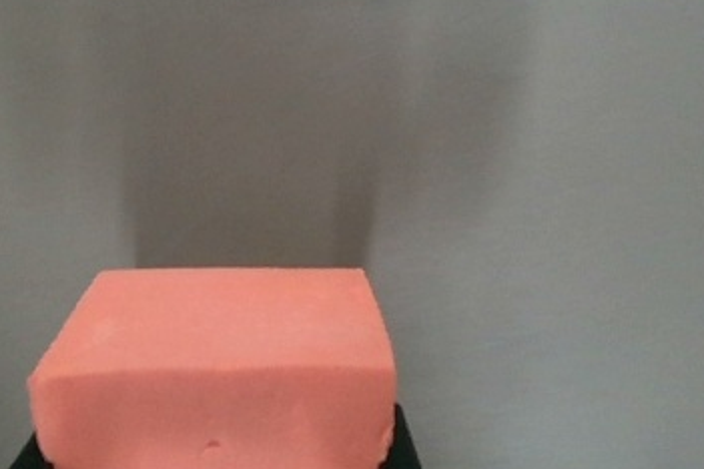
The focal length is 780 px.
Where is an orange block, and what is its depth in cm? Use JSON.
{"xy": [213, 405], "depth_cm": 12.7}
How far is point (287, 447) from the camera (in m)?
0.129
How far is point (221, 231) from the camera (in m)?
0.219
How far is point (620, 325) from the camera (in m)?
0.209
